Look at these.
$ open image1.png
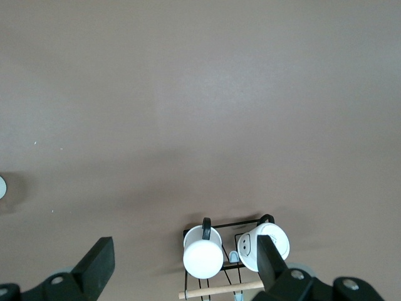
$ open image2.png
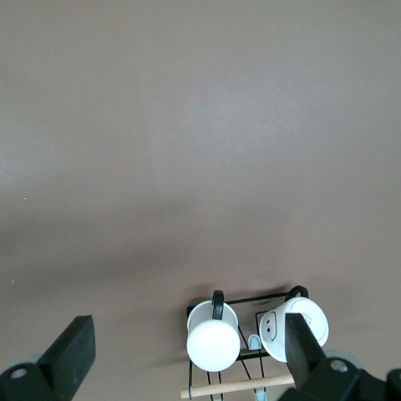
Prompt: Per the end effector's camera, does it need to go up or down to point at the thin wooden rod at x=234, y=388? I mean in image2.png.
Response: Down

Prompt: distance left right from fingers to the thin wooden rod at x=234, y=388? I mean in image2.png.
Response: 5.0cm right

